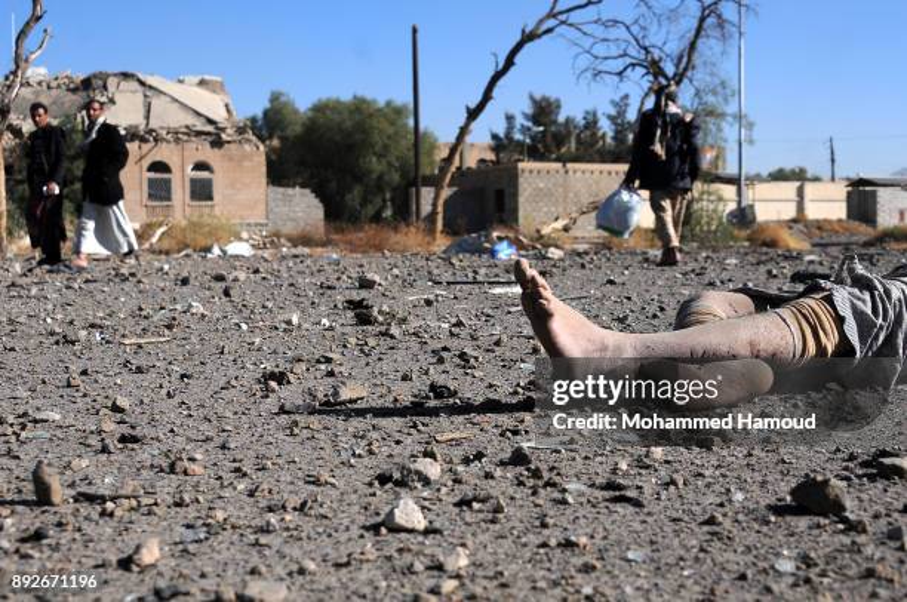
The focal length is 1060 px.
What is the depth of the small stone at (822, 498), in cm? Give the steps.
Endpoints: (790, 493), (848, 499)
Physical span ≈ 12.1 cm
Apparent span = sqrt((848 - 790)^2 + (499 - 493)^2) = 58 px
Distance = focal length * physical span / apparent span = 1060 * 12.1 / 58 = 221.1 cm
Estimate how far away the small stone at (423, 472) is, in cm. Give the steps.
Endpoints: (409, 467), (441, 467)
Physical span ≈ 7.5 cm
Apparent span = 441 - 409 = 32 px
Distance = focal length * physical span / apparent span = 1060 * 7.5 / 32 = 248.4 cm
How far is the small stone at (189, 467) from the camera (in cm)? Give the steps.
Endpoints: (170, 464), (204, 471)
Physical span ≈ 8.4 cm
Apparent span = sqrt((204 - 170)^2 + (471 - 464)^2) = 35 px
Distance = focal length * physical span / apparent span = 1060 * 8.4 / 35 = 254.4 cm
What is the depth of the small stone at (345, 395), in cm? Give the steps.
Endpoints: (323, 400), (368, 394)
Physical span ≈ 14.6 cm
Apparent span = sqrt((368 - 323)^2 + (400 - 394)^2) = 45 px
Distance = focal length * physical span / apparent span = 1060 * 14.6 / 45 = 343.9 cm
